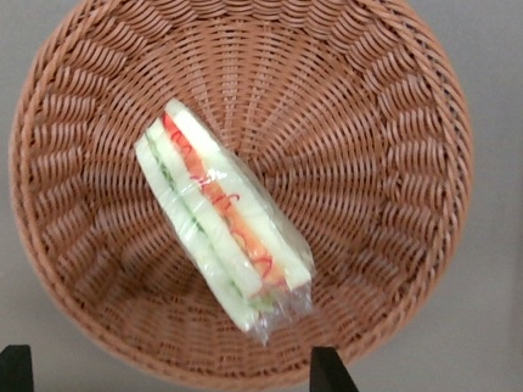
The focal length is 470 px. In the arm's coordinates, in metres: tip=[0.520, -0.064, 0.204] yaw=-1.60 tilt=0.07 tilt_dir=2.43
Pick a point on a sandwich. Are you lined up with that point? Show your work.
Sandwich: at (221, 218)
Going straight down, the gripper lands at: (195, 255)
Error right in the picture ≈ 0.014 m
Error up in the picture ≈ 0.020 m
Picture right, in the arm's axes = (cos(yaw), sin(yaw)) = (cos(-1.60), sin(-1.60)) = (-0.029, -1.000)
Picture up, in the arm's axes = (-sin(yaw), cos(yaw)) = (1.000, -0.029)
Move = error right · picture right + error up · picture up = 0.014 · (-0.029, -1.000) + 0.020 · (1.000, -0.029) = (0.020, -0.015) m
Target = tip + move = (0.520, -0.064) + (0.020, -0.015) = (0.540, -0.079) m
Length of the move = √(0.020² + (-0.015)²) = 0.025 m
Lined up (within 0.02 m)? 0.025 ≥ 0.02, so no
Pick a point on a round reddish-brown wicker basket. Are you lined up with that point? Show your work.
Round reddish-brown wicker basket: at (365, 87)
Going straight down, the gripper lands at: (195, 255)
Error right in the picture ≈ 0.112 m
Error up in the picture ≈ 0.092 m
Picture right, in the arm's axes = (cos(yaw), sin(yaw)) = (cos(-1.60), sin(-1.60)) = (-0.029, -1.000)
Picture up, in the arm's axes = (-sin(yaw), cos(yaw)) = (1.000, -0.029)
Move = error right · picture right + error up · picture up = 0.112 · (-0.029, -1.000) + 0.092 · (1.000, -0.029) = (0.089, -0.115) m
Target = tip + move = (0.520, -0.064) + (0.089, -0.115) = (0.609, -0.179) m
Length of the move = √(0.089² + (-0.115)²) = 0.145 m
Lined up (within 0.02 m)? 0.145 ≥ 0.02, so no
